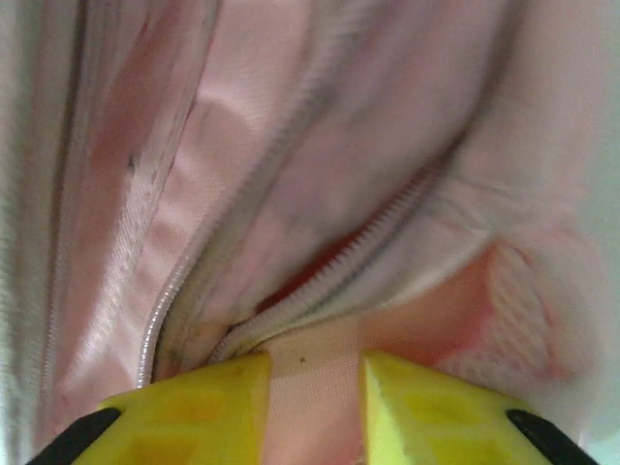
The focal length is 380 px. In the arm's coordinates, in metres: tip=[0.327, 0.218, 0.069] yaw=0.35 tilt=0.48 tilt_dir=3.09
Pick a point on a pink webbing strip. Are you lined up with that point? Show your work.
Pink webbing strip: pixel (315, 373)
Going straight down, the gripper lands at: (313, 368)
Gap right in the image ≈ 0.001 m
Gap up in the image ≈ 0.001 m
Image right, in the arm's axes = (cos(yaw), sin(yaw)) = (cos(0.35), sin(0.35)) = (0.939, 0.343)
Image up, in the arm's axes = (-sin(yaw), cos(yaw)) = (-0.343, 0.939)
Move = gap right × image right + gap up × image up = 0.001 × (0.939, 0.343) + 0.001 × (-0.343, 0.939) = (0.001, 0.001) m
New position = tip + move = (0.327, 0.218) + (0.001, 0.001) = (0.328, 0.219) m
Distance to move = √(0.001² + 0.001²) = 0.001 m
Lined up (within 0.02 m)? 0.001 < 0.02, so yes
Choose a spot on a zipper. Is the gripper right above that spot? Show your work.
Zipper: pixel (292, 292)
Going straight down, the gripper lands at: (313, 368)
Gap right in the image ≈ -0.003 m
Gap up in the image ≈ 0.023 m
Image right, in the arm's axes = (cos(yaw), sin(yaw)) = (cos(0.35), sin(0.35)) = (0.939, 0.343)
Image up, in the arm's axes = (-sin(yaw), cos(yaw)) = (-0.343, 0.939)
Move = gap right × image right + gap up × image up = -0.003 × (0.939, 0.343) + 0.023 × (-0.343, 0.939) = (-0.011, 0.021) m
New position = tip + move = (0.327, 0.218) + (-0.011, 0.021) = (0.316, 0.239) m
Distance to move = √((-0.011)² + 0.021²) = 0.024 m
Lined up (within 0.02 m)? 0.024 ≥ 0.02, so no
